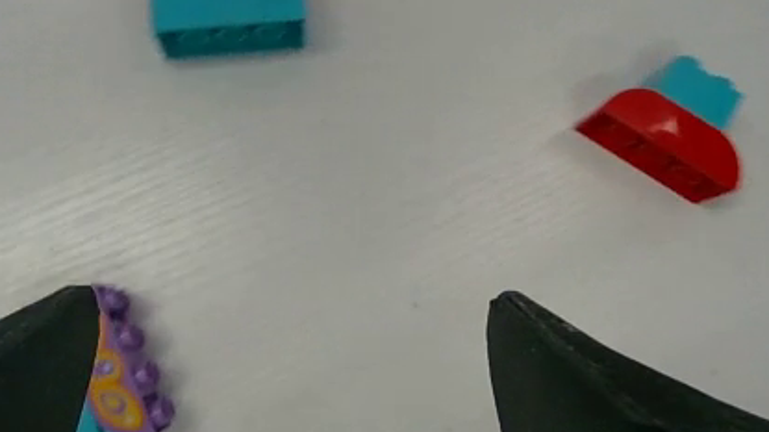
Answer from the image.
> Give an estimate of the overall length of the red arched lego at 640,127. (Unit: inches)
I'd guess 2.4 inches.
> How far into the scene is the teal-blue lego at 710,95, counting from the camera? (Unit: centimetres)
Maybe 29.3 centimetres.
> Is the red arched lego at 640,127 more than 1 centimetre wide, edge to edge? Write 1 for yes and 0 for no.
1
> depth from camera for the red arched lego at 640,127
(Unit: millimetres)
Close to 290 millimetres.
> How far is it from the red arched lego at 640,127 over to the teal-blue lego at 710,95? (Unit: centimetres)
approx 3.4 centimetres
